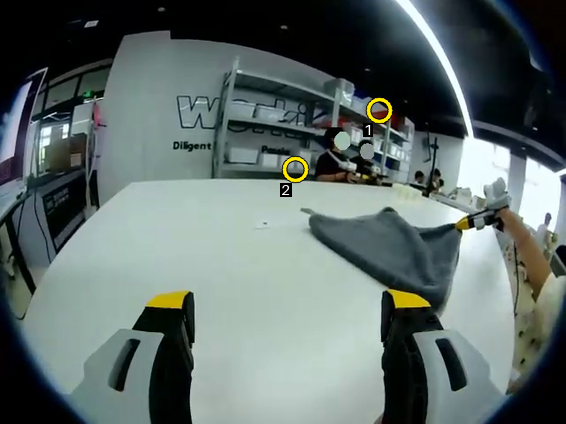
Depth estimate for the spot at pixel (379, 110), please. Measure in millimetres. 3862 mm
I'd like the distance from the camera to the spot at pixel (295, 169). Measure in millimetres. 2579 mm
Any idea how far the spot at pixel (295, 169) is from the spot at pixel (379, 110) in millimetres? 3271 mm
